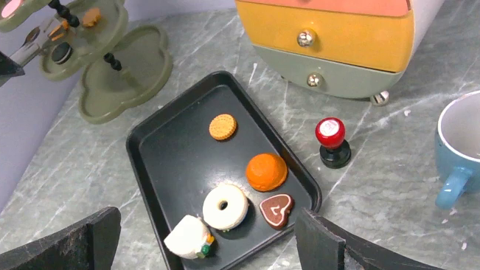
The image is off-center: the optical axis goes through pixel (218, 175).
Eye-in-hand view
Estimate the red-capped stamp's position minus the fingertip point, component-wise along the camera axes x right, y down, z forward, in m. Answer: 0.144, -0.060, 0.244
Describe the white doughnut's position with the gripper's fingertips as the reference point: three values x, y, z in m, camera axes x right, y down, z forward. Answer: 0.016, 0.027, 0.327
